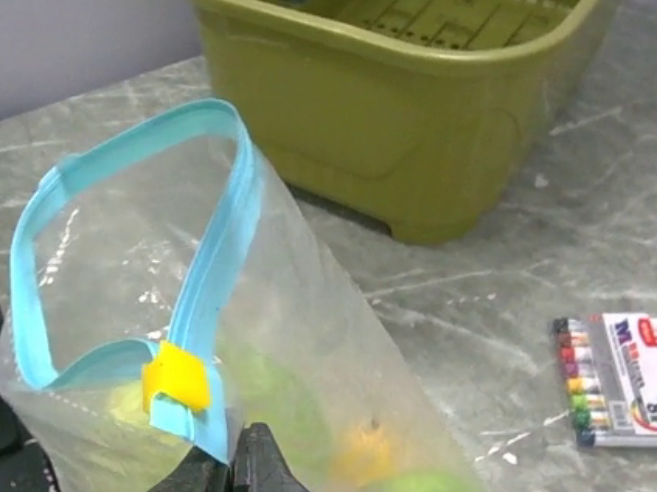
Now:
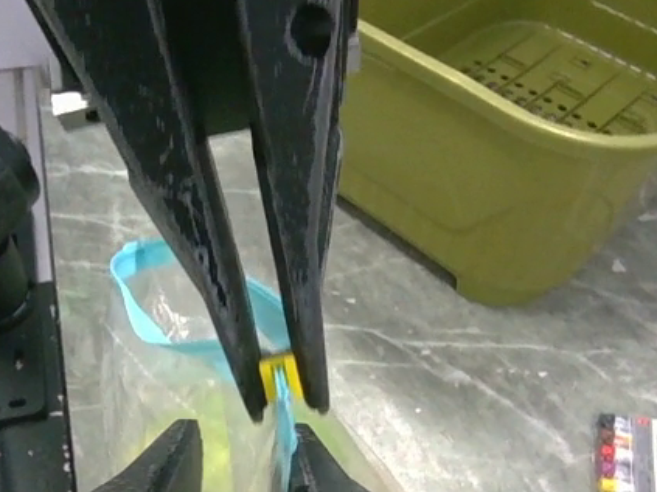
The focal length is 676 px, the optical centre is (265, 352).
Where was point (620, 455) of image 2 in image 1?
[580, 354]
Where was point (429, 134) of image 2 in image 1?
[328, 89]
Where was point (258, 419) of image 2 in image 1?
moved
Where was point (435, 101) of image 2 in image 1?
[325, 55]
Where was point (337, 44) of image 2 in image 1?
moved
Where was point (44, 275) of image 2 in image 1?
out of view
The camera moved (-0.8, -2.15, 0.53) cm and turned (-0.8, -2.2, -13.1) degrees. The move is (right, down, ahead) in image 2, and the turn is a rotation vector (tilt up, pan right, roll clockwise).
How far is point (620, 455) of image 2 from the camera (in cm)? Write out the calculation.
Same point in image 1: (580, 354)
Lens distortion: small
With the camera's turn undone = (580, 354) rotated by (0.8, 2.2, 13.1) degrees = (604, 420)
Shift in y = 420 - 455 = -35 px
Pixels from centre = 420 - 352 = 68 px
Depth = (focal length · move down - pixels from centre · move ahead) / shift = (676 · (-2.15) - 68 · 0.53) / (-35) = (-1453.4 - 36.04) / (-35) = -1489.44 / (-35) = 42.6 cm
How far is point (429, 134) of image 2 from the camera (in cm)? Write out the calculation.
Same point in image 1: (328, 89)
Lens distortion: small
With the camera's turn undone = (328, 89) rotated by (0.8, 2.2, 13.1) degrees = (414, 101)
Shift in y = 101 - 134 = -33 px
Pixels from centre = 101 - 352 = -251 px
Depth = (focal length · move down - pixels from centre · move ahead) / shift = (676 · (-2.15) - (-251) · 0.53) / (-33) = (-1453.4 - (-133.03)) / (-33) = -1320.37 / (-33) = 40.0 cm
